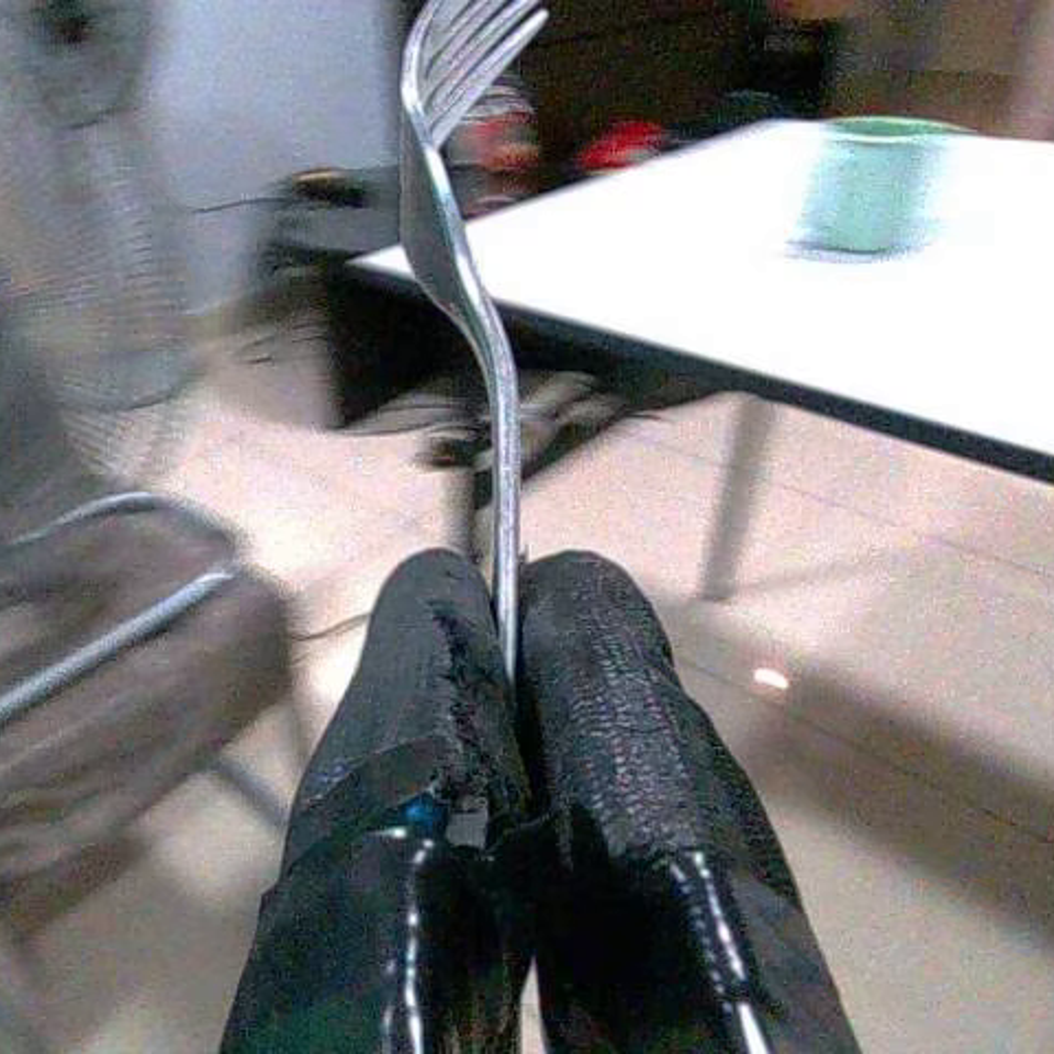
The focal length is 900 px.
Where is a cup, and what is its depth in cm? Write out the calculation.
Position in the image: (864, 207)
Opposite edges: (815, 170), (926, 196)
Span in the image = √((926 − 815)² + (196 − 170)²) = 114 px
True span ≈ 7.1 cm
Depth = focal length × true span ÷ span in the image = 900 × 7.1 ÷ 114 = 56.1 cm
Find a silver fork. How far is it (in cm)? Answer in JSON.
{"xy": [464, 42], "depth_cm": 10.9}
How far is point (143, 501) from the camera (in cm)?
83.5
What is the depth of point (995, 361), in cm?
45.8
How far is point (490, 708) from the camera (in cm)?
6.6
